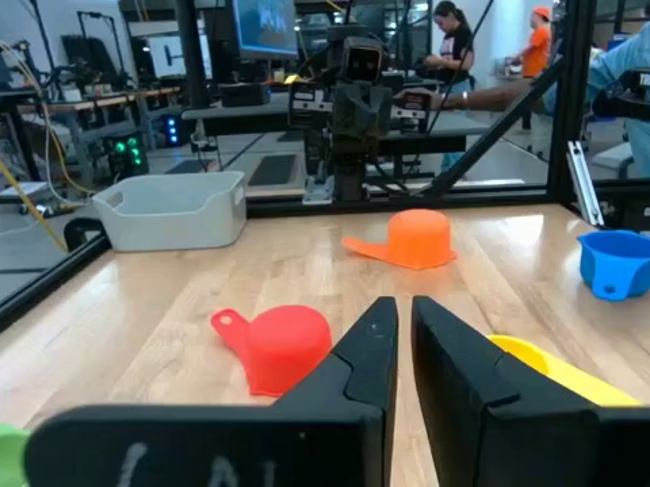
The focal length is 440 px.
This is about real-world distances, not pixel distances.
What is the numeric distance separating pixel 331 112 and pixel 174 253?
0.970 feet

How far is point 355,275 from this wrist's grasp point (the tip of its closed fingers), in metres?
0.421

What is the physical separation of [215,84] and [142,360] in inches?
36.76

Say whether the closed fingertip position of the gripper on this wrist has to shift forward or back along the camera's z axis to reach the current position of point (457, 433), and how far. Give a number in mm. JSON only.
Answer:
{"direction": "back", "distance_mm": 39}

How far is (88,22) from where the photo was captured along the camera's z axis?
5.036 meters

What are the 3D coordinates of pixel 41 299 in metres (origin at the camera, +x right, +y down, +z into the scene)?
(-0.324, 0.065, 0.528)

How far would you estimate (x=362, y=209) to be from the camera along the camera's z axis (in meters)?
0.740

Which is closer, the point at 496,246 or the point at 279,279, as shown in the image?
the point at 279,279

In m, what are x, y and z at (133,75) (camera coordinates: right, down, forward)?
(-2.269, -2.008, 5.418)

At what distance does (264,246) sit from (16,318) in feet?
0.957

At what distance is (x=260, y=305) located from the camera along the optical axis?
479 millimetres

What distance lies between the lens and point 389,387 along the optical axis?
66mm

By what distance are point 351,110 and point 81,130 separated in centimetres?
477.9

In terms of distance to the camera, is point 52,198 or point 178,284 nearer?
point 178,284

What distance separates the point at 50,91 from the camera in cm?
429.8

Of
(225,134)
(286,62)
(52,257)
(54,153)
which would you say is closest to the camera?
(225,134)

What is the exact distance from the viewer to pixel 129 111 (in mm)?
5209

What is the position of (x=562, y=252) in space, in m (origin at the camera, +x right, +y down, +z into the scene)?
(0.307, 0.011, 0.540)

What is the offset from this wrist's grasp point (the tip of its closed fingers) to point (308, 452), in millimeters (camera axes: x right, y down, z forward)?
(-21, -3, -72)

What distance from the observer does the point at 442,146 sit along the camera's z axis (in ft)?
3.619

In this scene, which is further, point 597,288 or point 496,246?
point 496,246

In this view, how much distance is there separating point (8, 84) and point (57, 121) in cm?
50.8

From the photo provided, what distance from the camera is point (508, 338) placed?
33.1 cm

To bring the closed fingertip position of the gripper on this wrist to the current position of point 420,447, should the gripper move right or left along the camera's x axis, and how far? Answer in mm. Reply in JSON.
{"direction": "right", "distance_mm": 43}

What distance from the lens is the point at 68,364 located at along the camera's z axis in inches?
15.96

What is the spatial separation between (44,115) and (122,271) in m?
4.228

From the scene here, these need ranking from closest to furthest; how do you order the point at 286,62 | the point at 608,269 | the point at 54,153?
the point at 608,269, the point at 286,62, the point at 54,153
